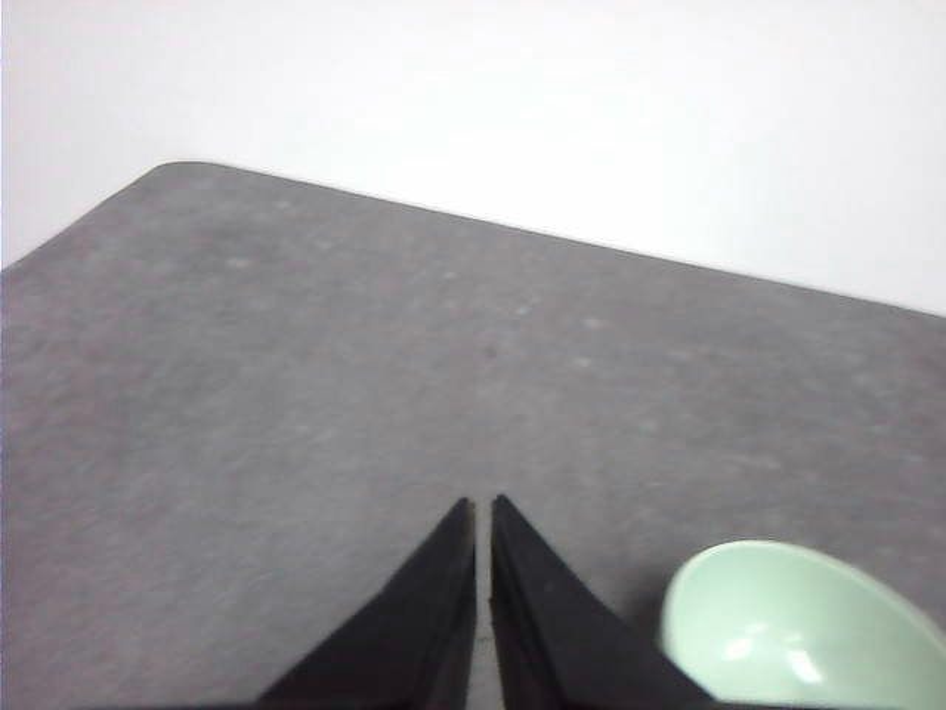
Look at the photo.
> Would you say the end effector should go up or down, in its camera view, to point directly at the bowl located at (798,629)? Return JSON.
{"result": "down"}
> How far ahead of the fingertips is the bowl located at (798,629), measured along the gripper's pointing direction in centimeters? Return JSON.
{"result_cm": 15.0}
